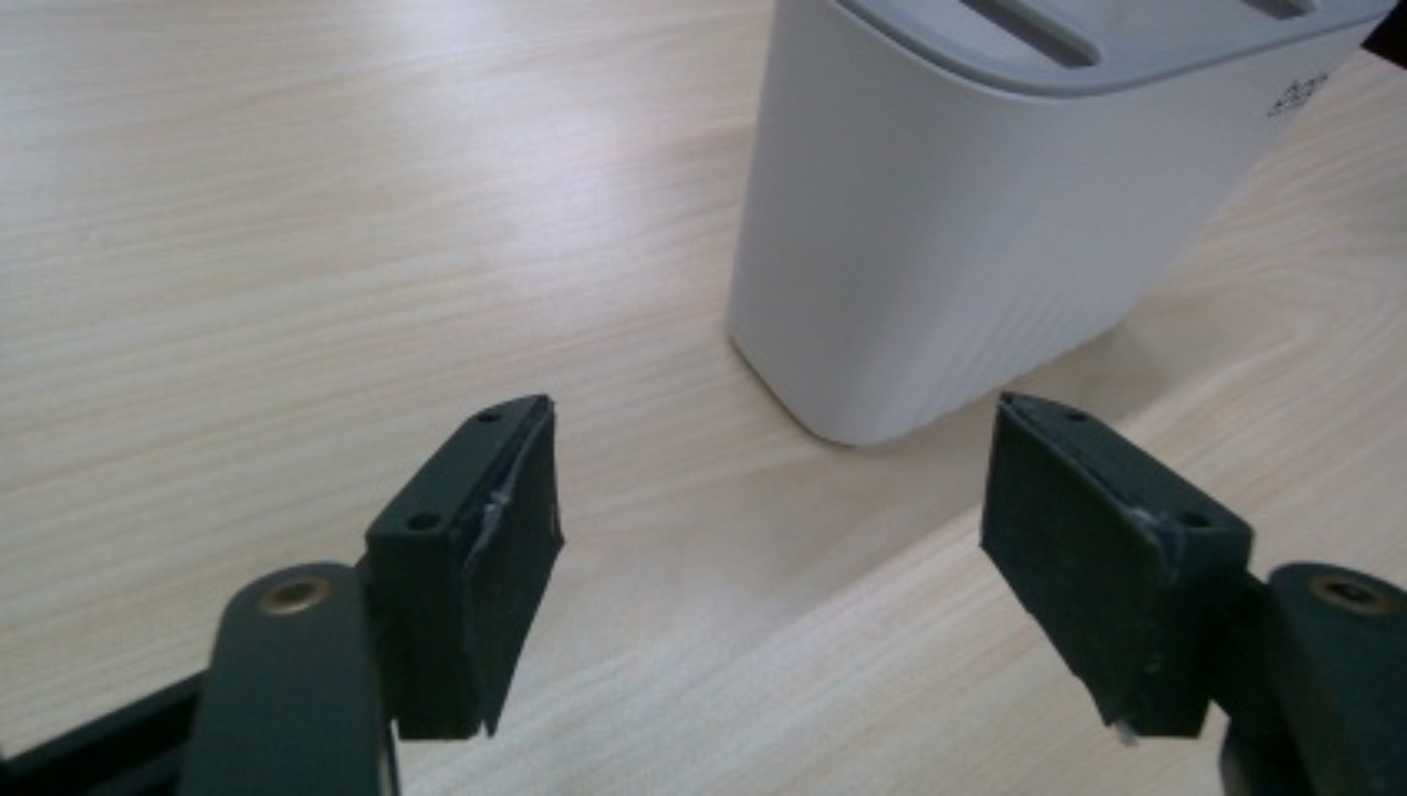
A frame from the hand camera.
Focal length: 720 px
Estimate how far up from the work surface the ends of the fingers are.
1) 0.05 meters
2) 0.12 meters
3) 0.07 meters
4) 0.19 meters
3
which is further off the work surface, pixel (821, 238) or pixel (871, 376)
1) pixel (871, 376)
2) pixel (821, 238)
2
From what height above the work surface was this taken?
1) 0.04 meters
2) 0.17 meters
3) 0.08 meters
2
